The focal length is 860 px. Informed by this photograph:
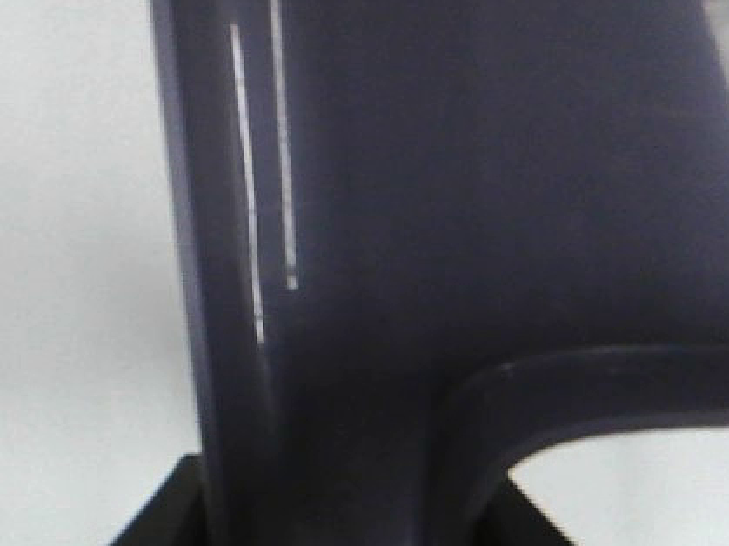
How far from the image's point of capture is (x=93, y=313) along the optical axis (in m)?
0.173

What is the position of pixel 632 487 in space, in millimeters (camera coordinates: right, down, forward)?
(57, 46, 184)

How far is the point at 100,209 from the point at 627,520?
12.8 centimetres

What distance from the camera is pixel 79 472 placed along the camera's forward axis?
0.183 meters

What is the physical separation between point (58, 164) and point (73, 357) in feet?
0.133

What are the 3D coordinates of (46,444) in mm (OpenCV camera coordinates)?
(-68, 37, 181)

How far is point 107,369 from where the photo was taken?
0.177 metres

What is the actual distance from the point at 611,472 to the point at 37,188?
13.0 cm

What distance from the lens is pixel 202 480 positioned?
0.105 metres

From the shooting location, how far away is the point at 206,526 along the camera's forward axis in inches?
3.90

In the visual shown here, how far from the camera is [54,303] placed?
0.172 m

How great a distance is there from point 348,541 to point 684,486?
87 millimetres

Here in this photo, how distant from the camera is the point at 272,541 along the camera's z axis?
13.1 cm

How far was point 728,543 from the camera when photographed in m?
0.188

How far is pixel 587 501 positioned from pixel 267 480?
0.085m

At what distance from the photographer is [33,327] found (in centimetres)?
17.3

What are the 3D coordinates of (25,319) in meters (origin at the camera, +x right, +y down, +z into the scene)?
(-0.069, 0.009, 0.173)
